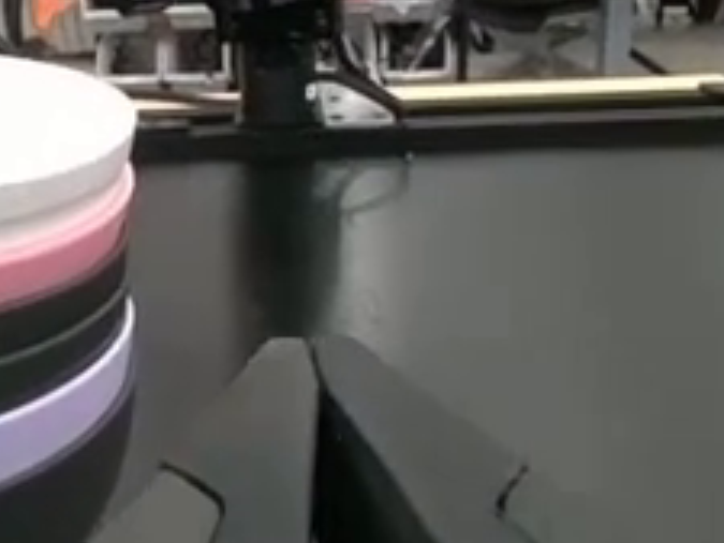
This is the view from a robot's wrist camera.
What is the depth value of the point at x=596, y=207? The point at x=596, y=207 sits about 65.4 centimetres away.
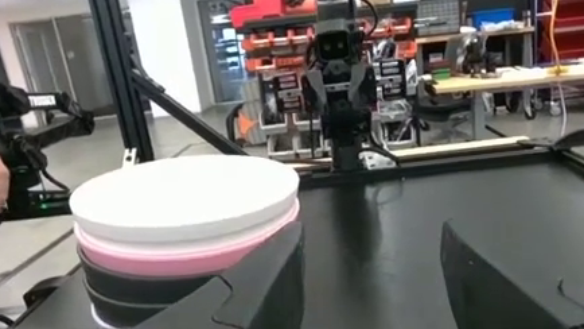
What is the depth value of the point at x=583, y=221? The point at x=583, y=221 sits about 49.0 centimetres away.
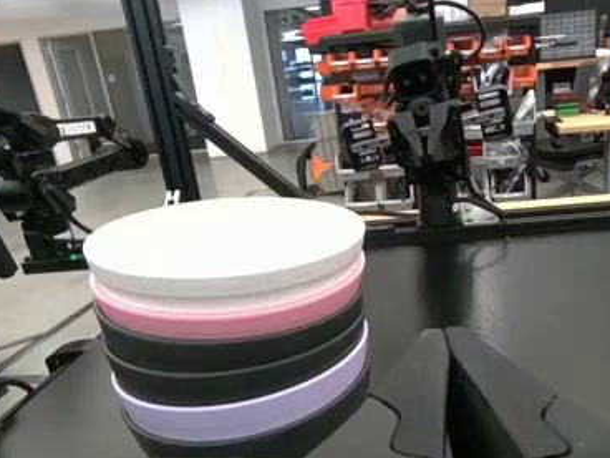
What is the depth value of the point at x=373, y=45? The point at x=373, y=45 sits about 232.4 centimetres away.
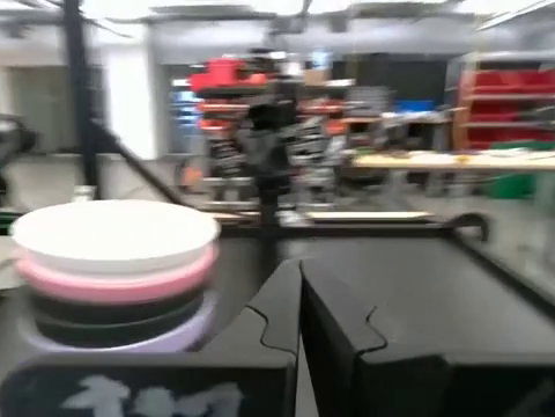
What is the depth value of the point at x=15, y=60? The point at x=15, y=60 sits about 464.2 centimetres away.
